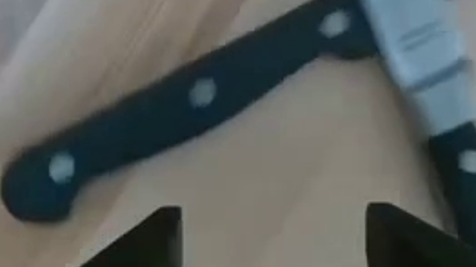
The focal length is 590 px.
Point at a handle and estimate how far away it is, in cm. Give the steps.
Location: (198, 97)
Edges: (5, 205), (362, 16)
Size in the image = sqrt((362 - 5)^2 + (205 - 16)^2) = 404 px
True size ≈ 11.2 cm
Distance = focal length * true size / size in the image = 590 * 11.2 / 404 = 16.4 cm
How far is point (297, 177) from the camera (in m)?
0.179
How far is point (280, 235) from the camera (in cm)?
17.8
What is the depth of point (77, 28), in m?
0.165
